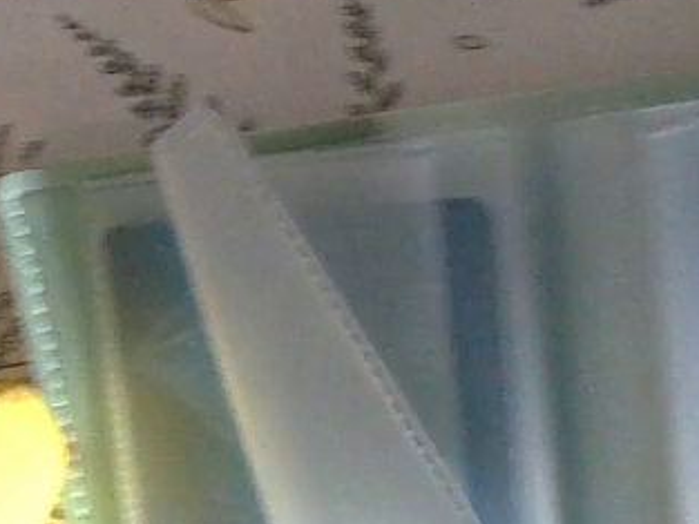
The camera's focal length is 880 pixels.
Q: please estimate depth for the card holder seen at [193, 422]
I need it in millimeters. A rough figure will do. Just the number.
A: 125
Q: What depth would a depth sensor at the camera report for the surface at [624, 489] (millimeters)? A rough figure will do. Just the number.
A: 103
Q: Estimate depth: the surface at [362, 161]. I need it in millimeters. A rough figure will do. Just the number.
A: 110
